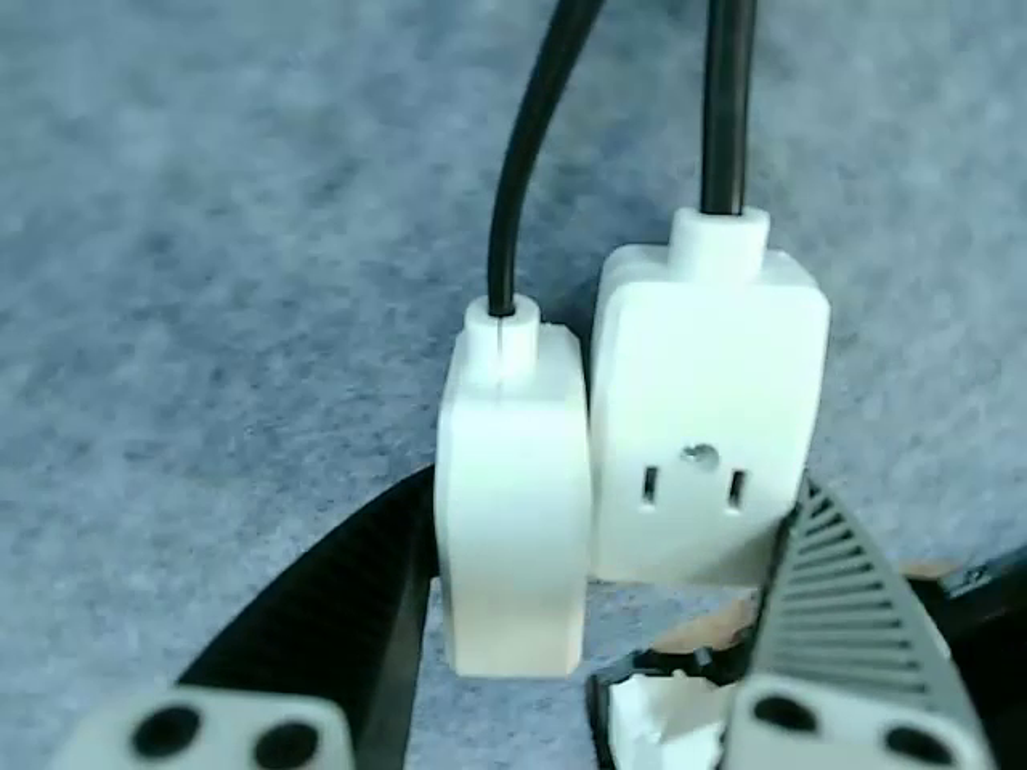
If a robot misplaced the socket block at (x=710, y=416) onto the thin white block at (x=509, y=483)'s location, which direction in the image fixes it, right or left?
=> Right.
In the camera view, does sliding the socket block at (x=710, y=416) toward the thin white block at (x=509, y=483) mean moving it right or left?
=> Left.
